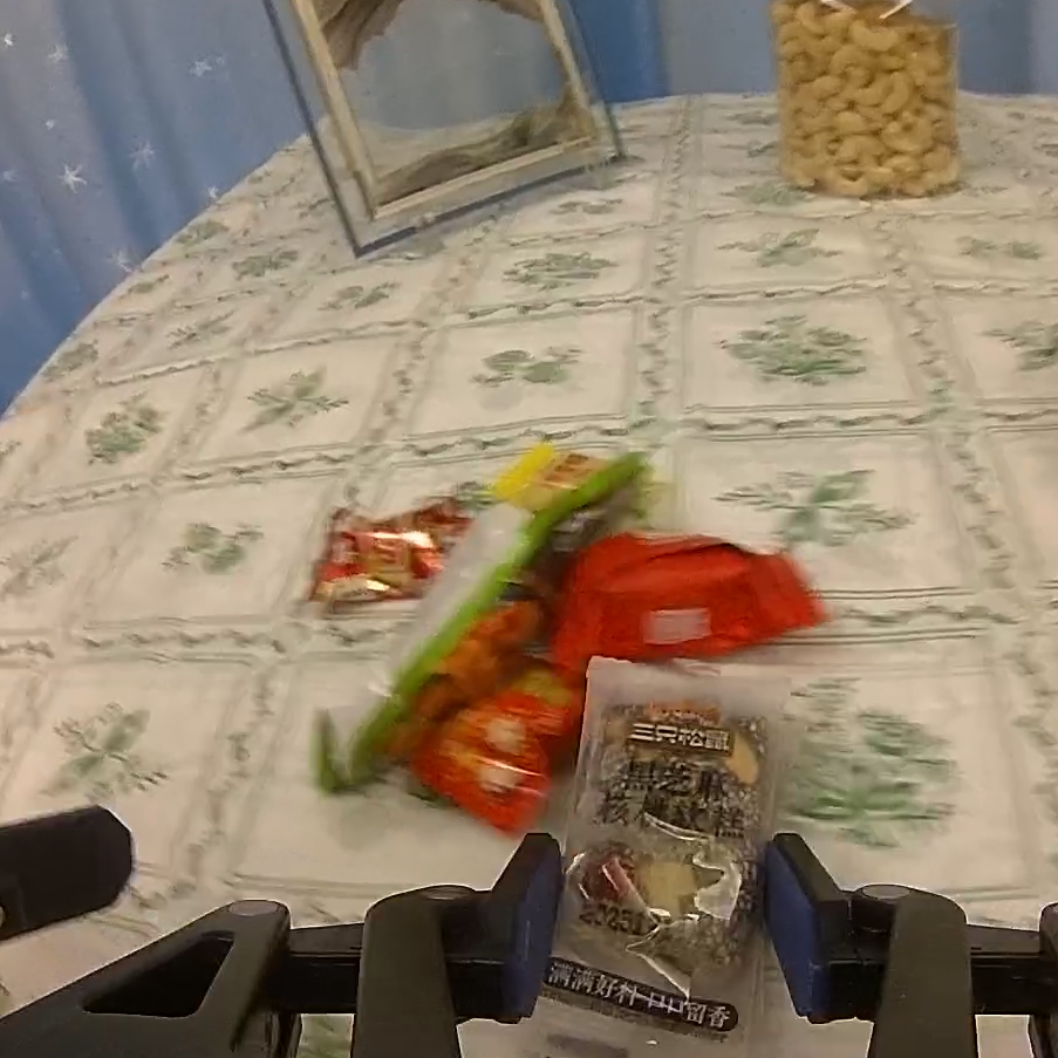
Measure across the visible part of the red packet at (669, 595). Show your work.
Actual size: about 5.9 cm
Edge pixels: (553, 617), (800, 571)
Size in the image = sqrt((800 - 553)^2 + (617 - 571)^2) = 251 px
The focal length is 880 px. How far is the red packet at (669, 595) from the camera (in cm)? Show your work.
Distance = focal length * actual size / size in the image = 880 * 5.9 / 251 = 20.7 cm
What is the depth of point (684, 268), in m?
0.353
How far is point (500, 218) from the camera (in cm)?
42.9
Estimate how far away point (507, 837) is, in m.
0.186
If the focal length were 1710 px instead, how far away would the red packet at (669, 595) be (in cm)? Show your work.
Distance = focal length * actual size / size in the image = 1710 * 5.9 / 251 = 40.2 cm
